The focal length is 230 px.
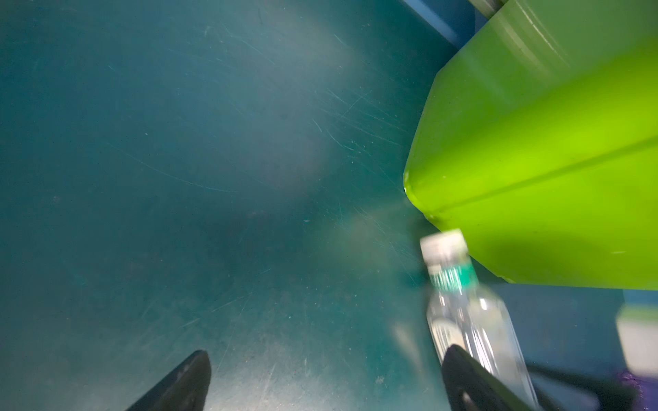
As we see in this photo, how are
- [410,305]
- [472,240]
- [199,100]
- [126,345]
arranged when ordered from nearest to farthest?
[126,345]
[199,100]
[410,305]
[472,240]

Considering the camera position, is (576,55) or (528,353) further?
(528,353)

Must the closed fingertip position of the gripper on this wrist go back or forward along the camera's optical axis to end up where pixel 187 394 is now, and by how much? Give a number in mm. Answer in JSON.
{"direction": "back", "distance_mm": 18}

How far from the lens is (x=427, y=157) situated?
228 mm

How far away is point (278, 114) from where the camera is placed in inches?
8.06

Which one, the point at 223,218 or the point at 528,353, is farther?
the point at 528,353

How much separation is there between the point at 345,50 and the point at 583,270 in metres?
0.32

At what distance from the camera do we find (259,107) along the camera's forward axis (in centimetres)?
19.8

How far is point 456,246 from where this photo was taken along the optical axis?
0.678ft

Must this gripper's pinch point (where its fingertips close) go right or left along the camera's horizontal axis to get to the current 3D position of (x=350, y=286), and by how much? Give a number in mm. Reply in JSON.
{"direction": "right", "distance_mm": 23}

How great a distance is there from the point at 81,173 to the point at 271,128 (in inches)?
4.99

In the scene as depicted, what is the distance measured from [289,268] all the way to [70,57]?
194 millimetres

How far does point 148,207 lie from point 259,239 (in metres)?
0.07

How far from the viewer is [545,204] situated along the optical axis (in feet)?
0.57

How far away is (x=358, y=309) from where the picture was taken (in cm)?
20.4

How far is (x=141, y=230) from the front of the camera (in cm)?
14.8

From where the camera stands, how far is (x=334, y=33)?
251mm

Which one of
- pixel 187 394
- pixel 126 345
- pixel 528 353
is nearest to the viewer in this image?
pixel 187 394

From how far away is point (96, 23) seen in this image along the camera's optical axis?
157 mm

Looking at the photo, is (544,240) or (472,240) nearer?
(544,240)

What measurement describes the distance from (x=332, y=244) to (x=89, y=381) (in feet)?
0.55

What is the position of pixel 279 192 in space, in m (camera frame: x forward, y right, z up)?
(0.192, -0.038, 0.018)

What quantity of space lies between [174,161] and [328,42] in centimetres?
19.3

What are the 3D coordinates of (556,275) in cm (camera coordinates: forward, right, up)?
(24.4, 24.5, -5.9)

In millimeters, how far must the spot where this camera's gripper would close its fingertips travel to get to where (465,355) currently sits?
52

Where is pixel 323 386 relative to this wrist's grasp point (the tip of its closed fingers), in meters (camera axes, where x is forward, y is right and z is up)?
(0.085, -0.001, -0.073)

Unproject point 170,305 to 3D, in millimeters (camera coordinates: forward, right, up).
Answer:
(147, -99, -53)
